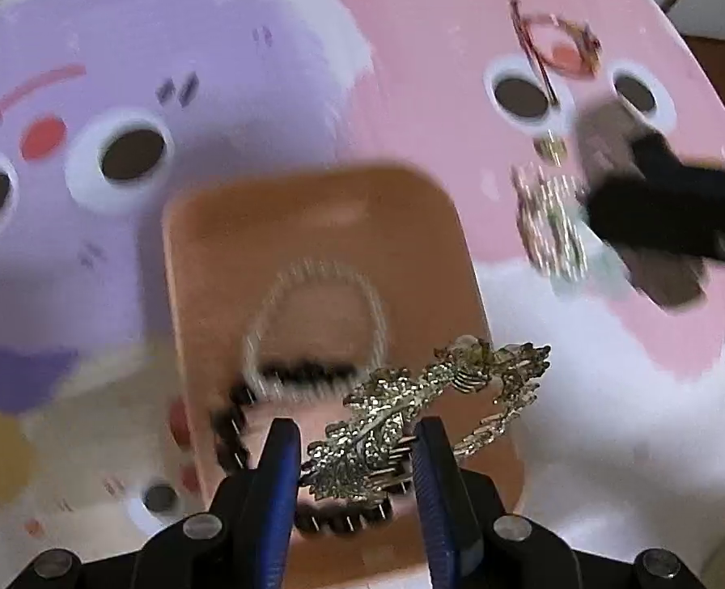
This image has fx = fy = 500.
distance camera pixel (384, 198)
Close to 254 millimeters.
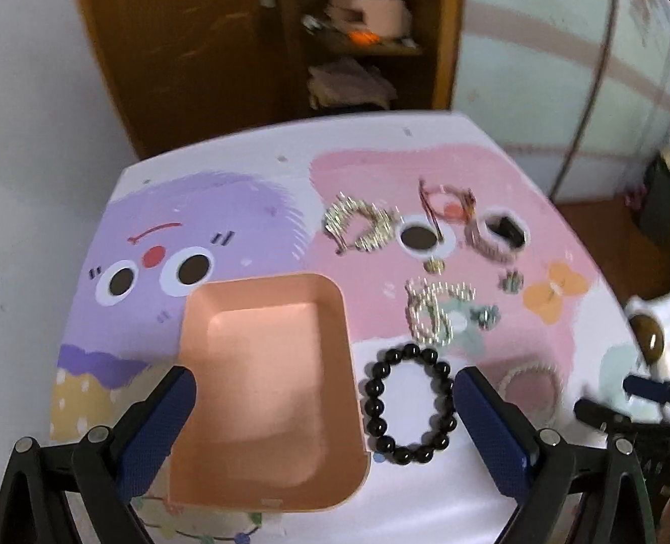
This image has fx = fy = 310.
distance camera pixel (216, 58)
Close to 1071 millimeters.
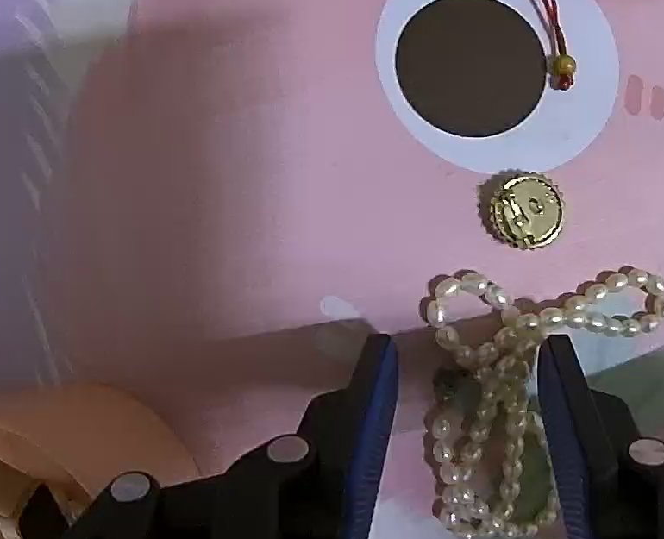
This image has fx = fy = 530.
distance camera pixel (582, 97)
Close to 128 millimeters.
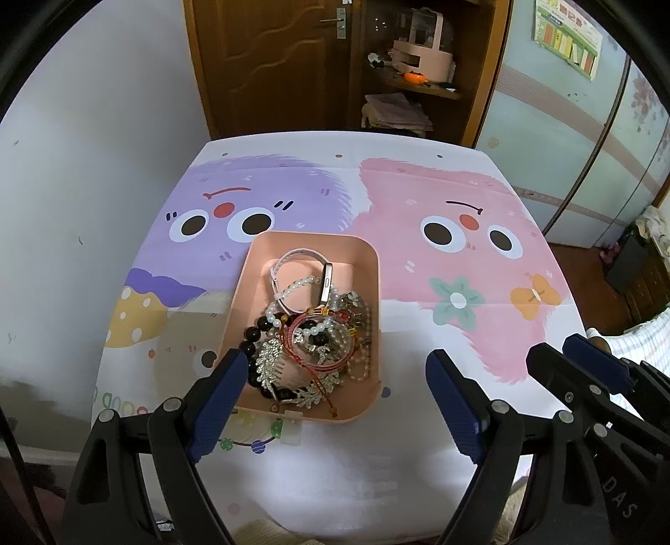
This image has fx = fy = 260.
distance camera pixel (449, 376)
Close to 88 millimeters.
